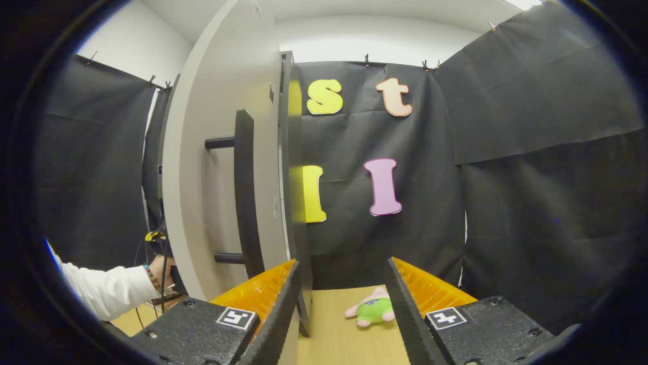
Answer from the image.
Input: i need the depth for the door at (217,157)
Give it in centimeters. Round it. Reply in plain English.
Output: The camera is separated from the door at (217,157) by 16 centimeters.
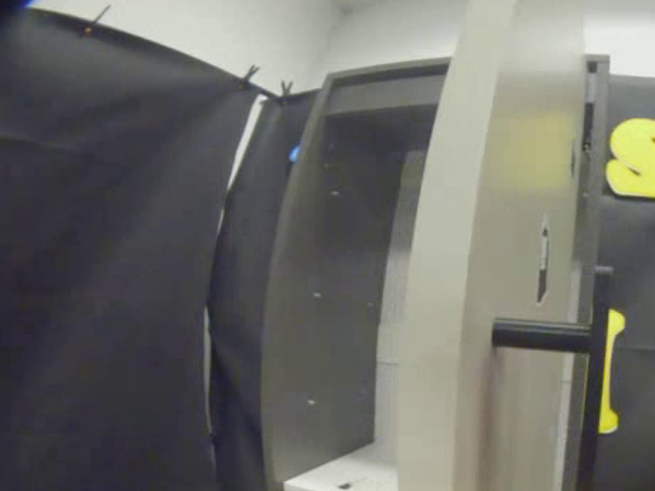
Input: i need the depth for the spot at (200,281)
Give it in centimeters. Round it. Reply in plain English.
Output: The camera is separated from the spot at (200,281) by 122 centimeters.
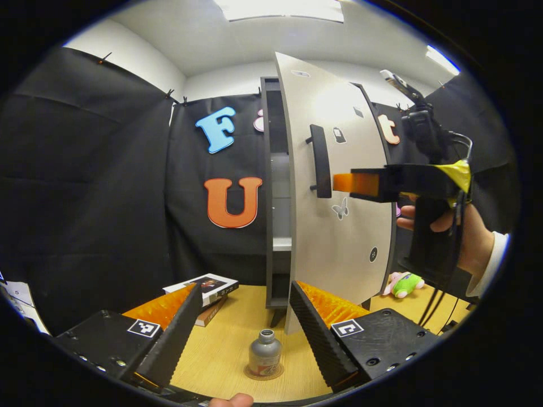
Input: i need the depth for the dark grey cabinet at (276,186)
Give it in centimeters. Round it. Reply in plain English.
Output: The camera is separated from the dark grey cabinet at (276,186) by 46 centimeters.
